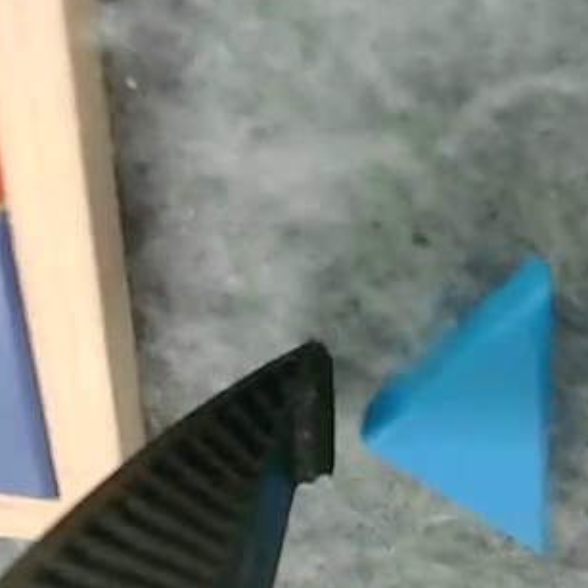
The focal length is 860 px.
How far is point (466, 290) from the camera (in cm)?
11.4
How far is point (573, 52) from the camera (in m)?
0.096
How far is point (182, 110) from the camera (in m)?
0.104
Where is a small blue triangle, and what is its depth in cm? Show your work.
Position in the image: (481, 397)
Opposite edges: (371, 400), (549, 405)
Apparent size = √((549 − 371)² + (405 − 400)²) = 178 px
Actual size ≈ 2.5 cm
Depth = focal length × actual size / apparent size = 860 × 2.5 / 178 = 12.1 cm
